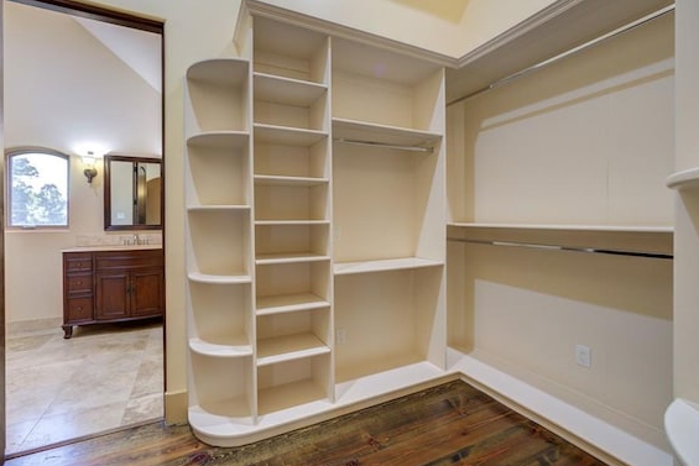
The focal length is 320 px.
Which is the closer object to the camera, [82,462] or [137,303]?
[82,462]

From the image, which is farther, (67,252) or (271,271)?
(67,252)

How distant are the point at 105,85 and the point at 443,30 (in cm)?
378

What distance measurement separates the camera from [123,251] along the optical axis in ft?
11.5

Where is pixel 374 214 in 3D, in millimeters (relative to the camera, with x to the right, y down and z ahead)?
(188, -147, 2482)

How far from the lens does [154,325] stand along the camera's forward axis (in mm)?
3856

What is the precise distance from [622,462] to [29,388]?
379 centimetres

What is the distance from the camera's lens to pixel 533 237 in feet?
7.60

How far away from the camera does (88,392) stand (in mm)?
2337

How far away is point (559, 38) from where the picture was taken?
1.91 meters

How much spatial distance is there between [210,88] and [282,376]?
1926 millimetres

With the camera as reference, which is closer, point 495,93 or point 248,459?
point 248,459

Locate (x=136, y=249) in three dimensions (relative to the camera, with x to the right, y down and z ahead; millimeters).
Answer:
(-2422, 179, 3572)

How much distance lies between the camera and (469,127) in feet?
9.04

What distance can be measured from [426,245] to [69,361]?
3295mm

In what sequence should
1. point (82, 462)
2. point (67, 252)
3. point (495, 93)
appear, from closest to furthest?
1. point (82, 462)
2. point (495, 93)
3. point (67, 252)

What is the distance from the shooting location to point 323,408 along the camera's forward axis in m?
1.96

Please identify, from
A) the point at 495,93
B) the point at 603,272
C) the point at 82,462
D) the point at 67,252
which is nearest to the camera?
the point at 82,462

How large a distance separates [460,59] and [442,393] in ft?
7.68

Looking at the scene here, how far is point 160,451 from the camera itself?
174 centimetres

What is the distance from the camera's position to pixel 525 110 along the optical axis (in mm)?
2313

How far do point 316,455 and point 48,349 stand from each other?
3066 mm

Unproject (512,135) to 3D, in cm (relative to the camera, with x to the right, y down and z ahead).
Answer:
(121, -73, 240)
